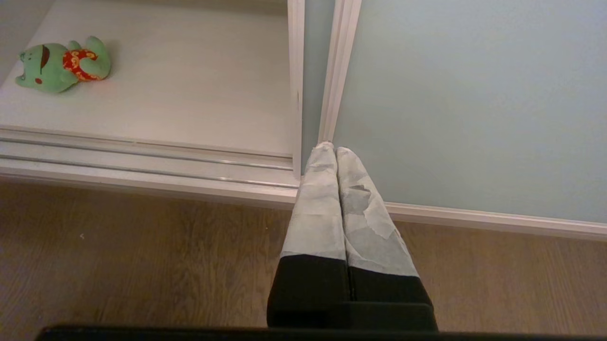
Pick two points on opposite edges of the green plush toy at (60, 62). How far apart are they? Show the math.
Physical size ≈ 10.6 cm
Opposite edges: (58, 43), (65, 89)
Size in the image = sqrt((65 - 58)^2 + (89 - 43)^2) = 47 px
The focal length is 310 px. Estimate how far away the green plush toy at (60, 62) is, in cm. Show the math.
Depth = focal length * physical size / size in the image = 310 * 10.6 / 47 = 69.9 cm
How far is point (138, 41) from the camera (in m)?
0.81
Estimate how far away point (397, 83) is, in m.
0.31
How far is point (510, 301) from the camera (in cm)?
69.0
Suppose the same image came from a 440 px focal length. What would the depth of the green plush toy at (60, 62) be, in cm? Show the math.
Depth = focal length * physical size / size in the image = 440 * 10.6 / 47 = 99.2 cm
